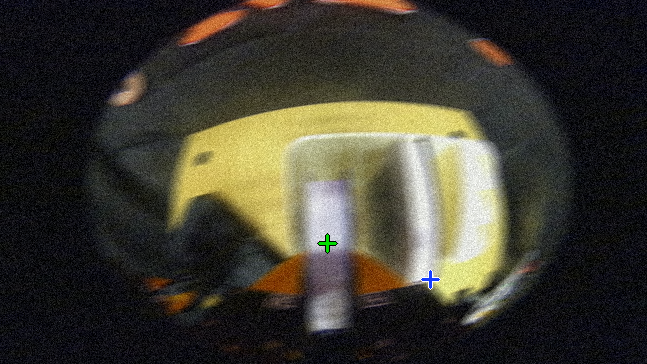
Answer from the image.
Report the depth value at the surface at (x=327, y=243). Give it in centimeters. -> about 12.2 cm
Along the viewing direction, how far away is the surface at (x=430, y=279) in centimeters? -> about 10.0 cm
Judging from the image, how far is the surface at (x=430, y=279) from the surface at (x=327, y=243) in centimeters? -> about 10.6 cm
